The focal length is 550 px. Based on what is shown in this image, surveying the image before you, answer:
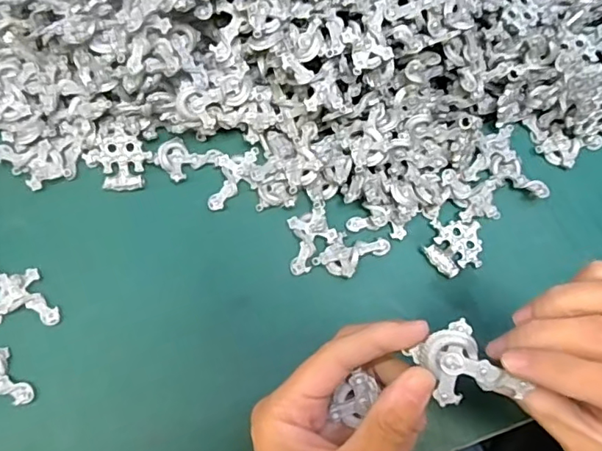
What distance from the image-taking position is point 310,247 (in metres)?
0.370

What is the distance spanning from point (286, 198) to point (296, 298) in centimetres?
6.8

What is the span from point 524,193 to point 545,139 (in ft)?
0.151

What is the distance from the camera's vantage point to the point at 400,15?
0.351 metres

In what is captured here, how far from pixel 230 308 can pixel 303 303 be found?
0.049 metres

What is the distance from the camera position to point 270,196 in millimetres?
380

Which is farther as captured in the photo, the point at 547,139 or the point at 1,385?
the point at 547,139

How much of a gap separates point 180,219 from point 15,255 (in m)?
0.109

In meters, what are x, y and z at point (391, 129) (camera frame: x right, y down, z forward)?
(0.060, -0.064, 0.365)

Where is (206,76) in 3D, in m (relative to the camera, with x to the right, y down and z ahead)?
(-0.063, -0.100, 0.369)

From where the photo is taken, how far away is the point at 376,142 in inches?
14.16

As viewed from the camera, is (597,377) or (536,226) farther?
(536,226)

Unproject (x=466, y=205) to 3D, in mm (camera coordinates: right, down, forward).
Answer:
(114, -14, 378)

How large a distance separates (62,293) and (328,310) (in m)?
0.175

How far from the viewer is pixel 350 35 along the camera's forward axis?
13.66 inches

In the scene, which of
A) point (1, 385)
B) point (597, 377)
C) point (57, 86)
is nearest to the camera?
point (597, 377)

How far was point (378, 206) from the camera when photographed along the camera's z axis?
0.371 meters

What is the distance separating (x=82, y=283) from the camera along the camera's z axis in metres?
0.365

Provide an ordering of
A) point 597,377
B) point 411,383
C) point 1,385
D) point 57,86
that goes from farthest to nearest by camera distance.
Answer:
point 57,86 → point 1,385 → point 411,383 → point 597,377

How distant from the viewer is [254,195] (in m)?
0.382

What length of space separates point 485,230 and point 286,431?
0.218 m

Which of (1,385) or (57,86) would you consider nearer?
(1,385)

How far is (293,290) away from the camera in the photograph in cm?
36.6
